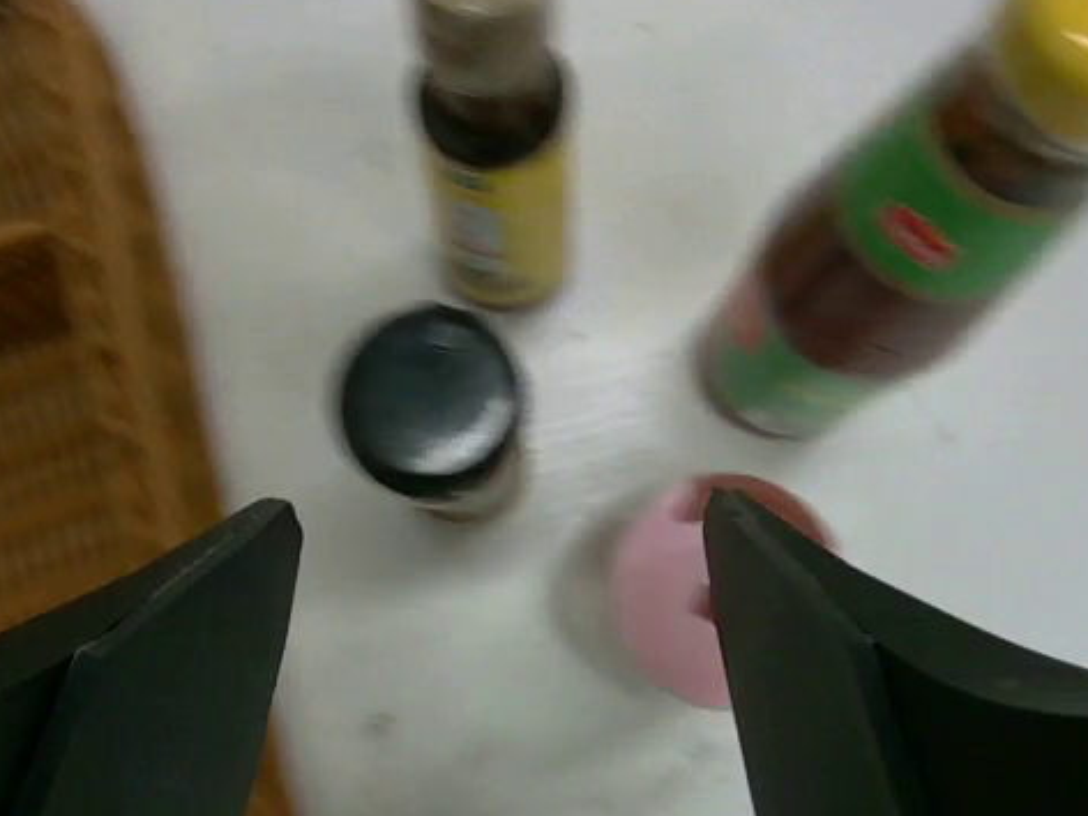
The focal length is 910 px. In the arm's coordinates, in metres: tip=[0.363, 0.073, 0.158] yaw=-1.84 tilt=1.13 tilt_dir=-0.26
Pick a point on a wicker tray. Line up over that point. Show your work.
Wicker tray: pixel (1, 450)
Going straight down, the gripper lands at: (527, 573)
Gap right in the image: about -0.165 m
Gap up in the image: about 0.039 m
Image right, in the arm's axes = (cos(yaw), sin(yaw)) = (cos(-1.84), sin(-1.84)) = (-0.266, -0.964)
Image up, in the arm's axes = (-sin(yaw), cos(yaw)) = (0.964, -0.266)
Move = gap right * image right + gap up * image up = -0.165 * (-0.266, -0.964) + 0.039 * (0.964, -0.266) = (0.081, 0.149) m
Target = tip + move = (0.363, 0.073) + (0.081, 0.149) = (0.444, 0.222) m
Length of the move = sqrt(0.081^2 + 0.149^2) = 0.170 m
Lined up before the move (within 0.02 m)? 0.170 >= 0.02, so no
